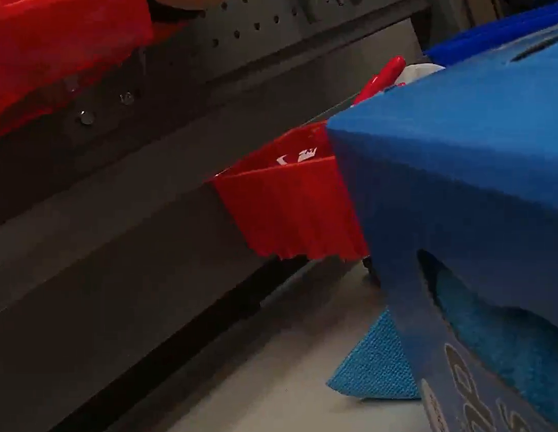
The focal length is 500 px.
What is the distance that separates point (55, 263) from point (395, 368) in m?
0.243

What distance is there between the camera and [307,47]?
1.659 ft

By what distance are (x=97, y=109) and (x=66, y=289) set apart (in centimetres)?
13.6

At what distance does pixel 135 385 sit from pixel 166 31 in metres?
0.301

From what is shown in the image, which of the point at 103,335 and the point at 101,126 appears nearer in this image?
the point at 103,335

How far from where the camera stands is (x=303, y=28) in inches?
19.55

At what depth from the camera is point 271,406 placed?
0.352 meters

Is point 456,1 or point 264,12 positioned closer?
point 264,12

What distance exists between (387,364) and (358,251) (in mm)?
77

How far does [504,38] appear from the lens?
1.681ft

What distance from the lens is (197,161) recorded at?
0.420 metres

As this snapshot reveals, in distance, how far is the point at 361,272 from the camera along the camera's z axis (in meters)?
0.506

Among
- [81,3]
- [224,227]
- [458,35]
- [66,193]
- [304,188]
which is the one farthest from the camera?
[458,35]

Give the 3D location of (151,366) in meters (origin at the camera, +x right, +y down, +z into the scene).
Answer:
(-0.120, 0.139, 0.451)

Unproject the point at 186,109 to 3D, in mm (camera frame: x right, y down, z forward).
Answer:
(-73, -88, 415)

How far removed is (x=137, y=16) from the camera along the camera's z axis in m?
0.228

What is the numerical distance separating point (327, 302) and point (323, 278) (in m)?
0.060

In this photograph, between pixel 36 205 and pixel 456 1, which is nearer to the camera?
pixel 36 205

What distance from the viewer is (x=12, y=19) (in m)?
0.181

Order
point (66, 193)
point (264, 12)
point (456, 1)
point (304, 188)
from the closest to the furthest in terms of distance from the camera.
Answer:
point (304, 188), point (66, 193), point (264, 12), point (456, 1)

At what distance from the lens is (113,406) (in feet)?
1.382

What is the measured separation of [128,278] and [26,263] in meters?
0.071

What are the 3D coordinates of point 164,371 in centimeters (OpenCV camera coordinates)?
(-10.9, 14.7, 46.0)
